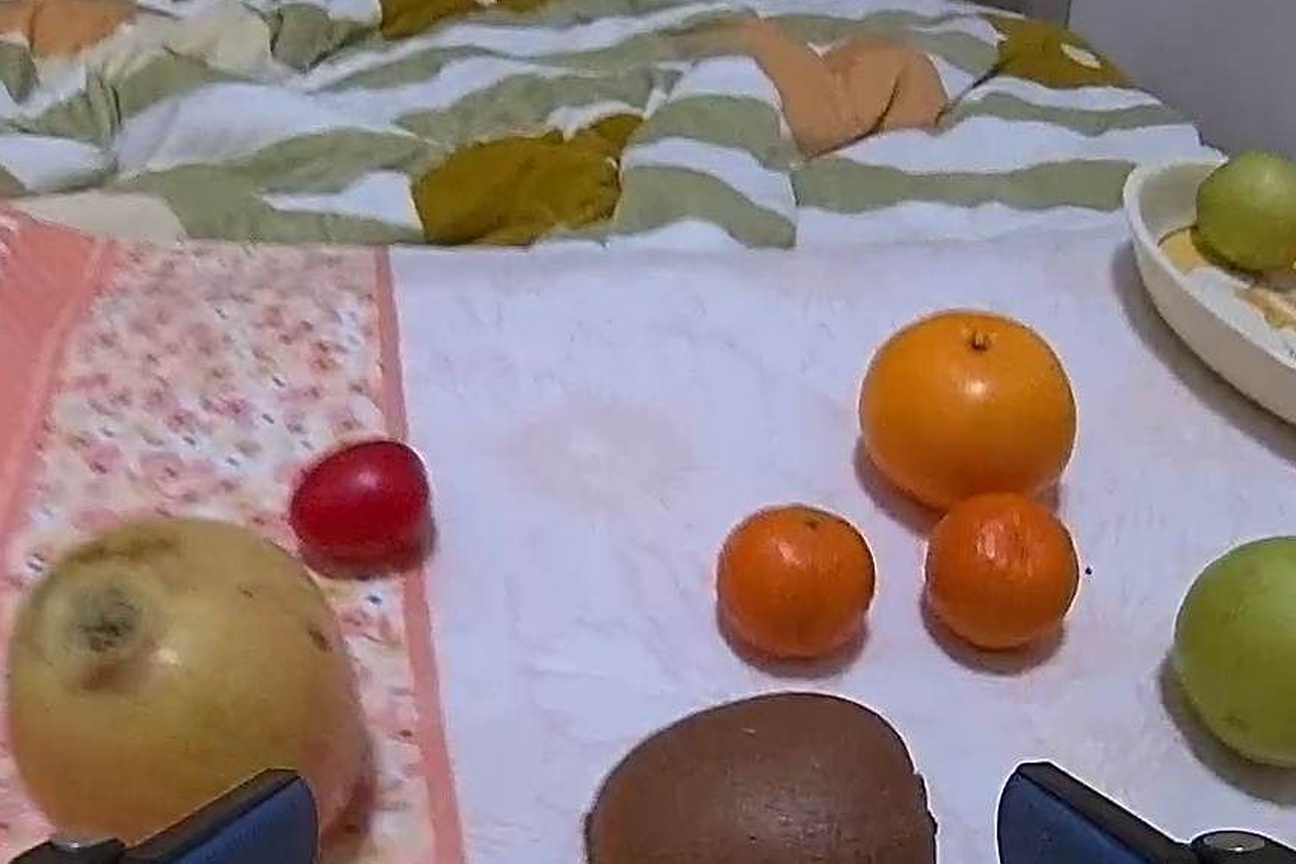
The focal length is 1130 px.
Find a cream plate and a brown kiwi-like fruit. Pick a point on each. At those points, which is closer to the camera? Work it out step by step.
Cream plate: at (1159, 197), depth ≈ 42.1 cm
Brown kiwi-like fruit: at (765, 831), depth ≈ 18.9 cm
Depths: 18.9 < 42.1
Answer: brown kiwi-like fruit
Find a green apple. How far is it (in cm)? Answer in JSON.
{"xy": [1284, 633], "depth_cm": 22.4}
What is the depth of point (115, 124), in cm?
80.1
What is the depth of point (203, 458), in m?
0.29
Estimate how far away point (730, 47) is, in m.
0.92
